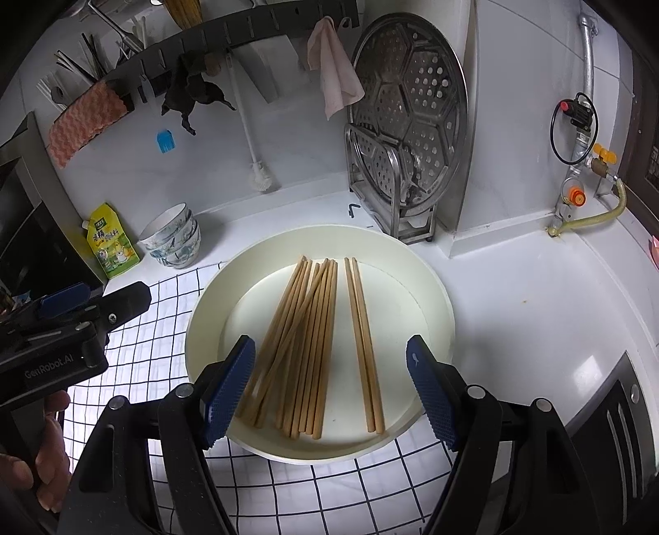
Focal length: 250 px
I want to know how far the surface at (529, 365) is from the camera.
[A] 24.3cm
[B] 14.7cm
[A] 24.3cm
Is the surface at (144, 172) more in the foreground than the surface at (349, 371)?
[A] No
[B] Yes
[A] No
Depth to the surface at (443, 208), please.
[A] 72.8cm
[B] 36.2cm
[B] 36.2cm
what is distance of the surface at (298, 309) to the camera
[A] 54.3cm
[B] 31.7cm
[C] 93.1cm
[B] 31.7cm
